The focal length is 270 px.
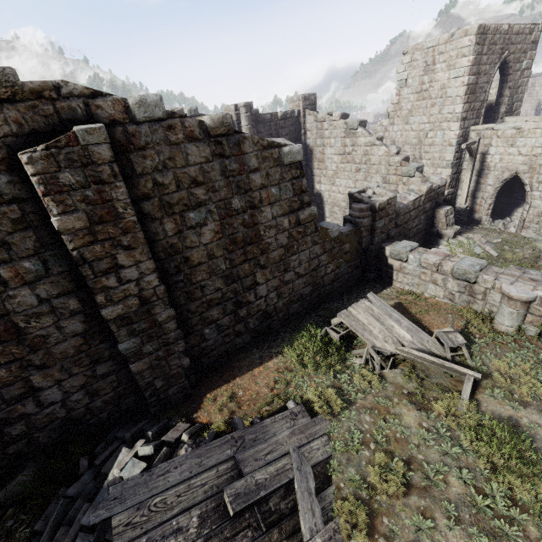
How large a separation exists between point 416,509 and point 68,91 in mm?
9282

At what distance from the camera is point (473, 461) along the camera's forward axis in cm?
517

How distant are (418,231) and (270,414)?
1130 cm

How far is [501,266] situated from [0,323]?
15.9 meters

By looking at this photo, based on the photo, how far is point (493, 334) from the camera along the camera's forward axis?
25.9ft

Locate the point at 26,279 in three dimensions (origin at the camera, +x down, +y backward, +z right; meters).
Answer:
(0.15, -5.07, -4.57)

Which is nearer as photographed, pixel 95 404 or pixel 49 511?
pixel 49 511

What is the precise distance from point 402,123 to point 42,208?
801 inches

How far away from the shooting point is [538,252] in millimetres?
11820

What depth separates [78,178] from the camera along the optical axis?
4.72 m

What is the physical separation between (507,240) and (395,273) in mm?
6971

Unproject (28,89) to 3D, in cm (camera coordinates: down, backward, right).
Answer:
(-289, -430, -385)

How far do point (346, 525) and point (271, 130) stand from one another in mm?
18372

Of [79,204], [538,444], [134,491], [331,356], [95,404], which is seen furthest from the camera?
[331,356]

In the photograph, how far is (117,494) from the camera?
13.5ft

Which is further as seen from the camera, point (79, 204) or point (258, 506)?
point (79, 204)

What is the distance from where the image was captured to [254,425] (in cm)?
568

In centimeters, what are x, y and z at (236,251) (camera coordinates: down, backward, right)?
(-56, -761, -96)

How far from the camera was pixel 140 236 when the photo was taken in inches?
221

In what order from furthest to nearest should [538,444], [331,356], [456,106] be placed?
[456,106] → [331,356] → [538,444]

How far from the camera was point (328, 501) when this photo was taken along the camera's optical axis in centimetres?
491

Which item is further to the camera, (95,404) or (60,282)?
(95,404)

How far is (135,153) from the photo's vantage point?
214 inches
